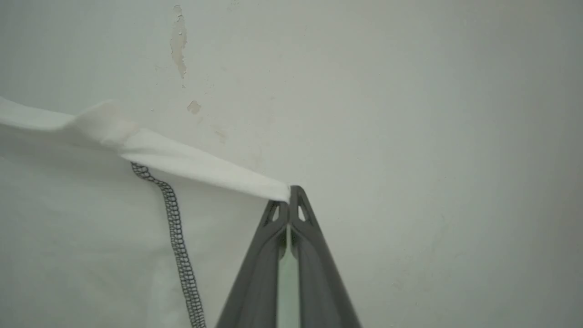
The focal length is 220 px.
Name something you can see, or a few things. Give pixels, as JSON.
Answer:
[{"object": "garment", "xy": [191, 166]}]

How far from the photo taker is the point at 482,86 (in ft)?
0.726

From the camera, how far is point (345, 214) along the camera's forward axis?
0.707 ft

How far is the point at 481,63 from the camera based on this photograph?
220 mm

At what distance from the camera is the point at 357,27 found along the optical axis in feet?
0.716

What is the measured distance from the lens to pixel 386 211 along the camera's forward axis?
0.218 m

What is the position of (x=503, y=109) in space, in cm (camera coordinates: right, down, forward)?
(21.8, -5.5, 22.1)

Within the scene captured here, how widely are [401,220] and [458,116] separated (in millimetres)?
120

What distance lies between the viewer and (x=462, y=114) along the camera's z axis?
0.726 feet

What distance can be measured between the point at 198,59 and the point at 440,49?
24.0 cm

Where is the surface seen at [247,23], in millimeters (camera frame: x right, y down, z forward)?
(-41, -135, 213)

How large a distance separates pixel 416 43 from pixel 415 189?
0.480 feet

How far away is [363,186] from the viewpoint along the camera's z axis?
0.219 m

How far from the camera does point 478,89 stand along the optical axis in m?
0.221
